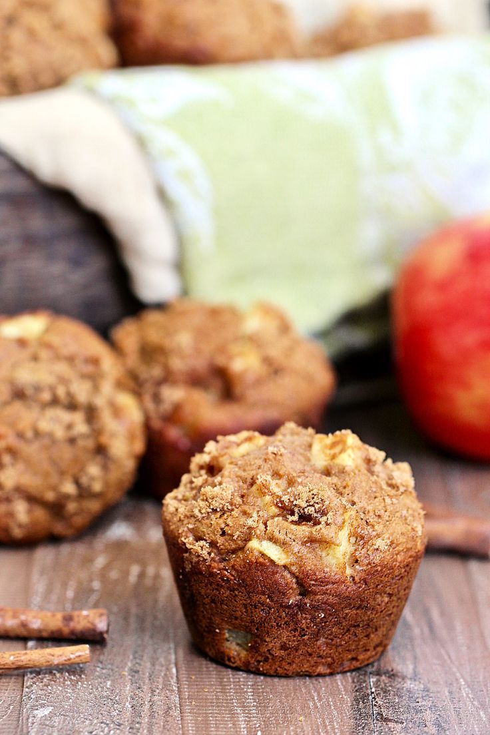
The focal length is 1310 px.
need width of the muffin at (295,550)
6.7 cm
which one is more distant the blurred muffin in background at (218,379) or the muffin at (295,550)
The blurred muffin in background
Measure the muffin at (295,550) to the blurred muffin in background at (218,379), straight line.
12.7 cm
